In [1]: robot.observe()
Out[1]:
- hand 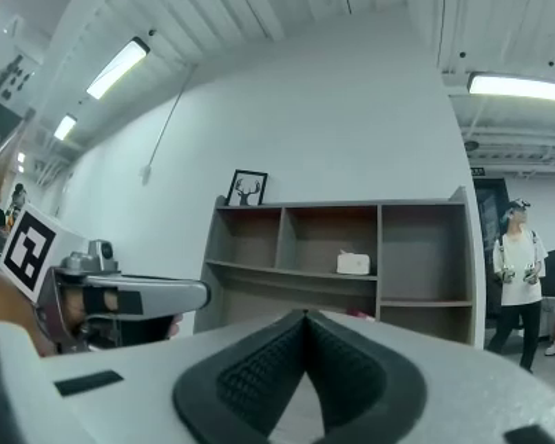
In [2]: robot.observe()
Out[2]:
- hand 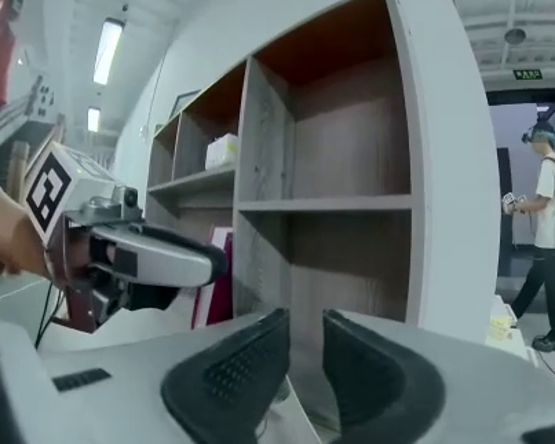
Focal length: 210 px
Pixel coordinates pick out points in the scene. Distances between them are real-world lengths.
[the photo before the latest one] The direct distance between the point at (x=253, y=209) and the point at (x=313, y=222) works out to 0.225 meters.
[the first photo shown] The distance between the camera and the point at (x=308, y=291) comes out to 0.703 meters.
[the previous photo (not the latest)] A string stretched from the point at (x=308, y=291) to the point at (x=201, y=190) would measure 0.795 meters.
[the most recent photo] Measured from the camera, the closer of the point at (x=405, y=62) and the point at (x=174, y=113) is the point at (x=405, y=62).
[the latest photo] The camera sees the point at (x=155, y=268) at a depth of 0.141 meters.
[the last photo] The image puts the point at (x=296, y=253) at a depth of 0.409 meters.
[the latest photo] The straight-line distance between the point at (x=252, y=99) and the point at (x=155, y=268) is 0.311 meters.
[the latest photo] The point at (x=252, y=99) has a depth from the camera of 0.327 meters.
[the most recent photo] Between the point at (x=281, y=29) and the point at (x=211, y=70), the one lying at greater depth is the point at (x=211, y=70).
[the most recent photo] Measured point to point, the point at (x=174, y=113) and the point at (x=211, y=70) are 0.239 meters apart.
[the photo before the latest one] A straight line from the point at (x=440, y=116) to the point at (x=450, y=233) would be 0.509 meters long.
